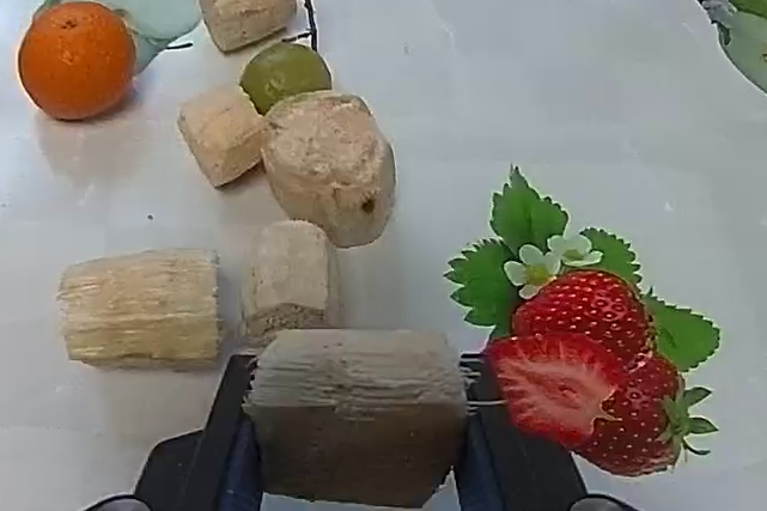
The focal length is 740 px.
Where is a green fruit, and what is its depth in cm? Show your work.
Position in the image: (284, 70)
Opposite edges: (243, 89), (321, 58)
Span in pixels = √((321 - 243)² + (89 - 58)²) = 84 px
Physical span ≈ 2.5 cm
Depth = focal length × physical span / span in pixels = 740 × 2.5 / 84 = 22.0 cm
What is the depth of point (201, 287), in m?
0.161
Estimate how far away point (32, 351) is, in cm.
17.2
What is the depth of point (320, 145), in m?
0.188
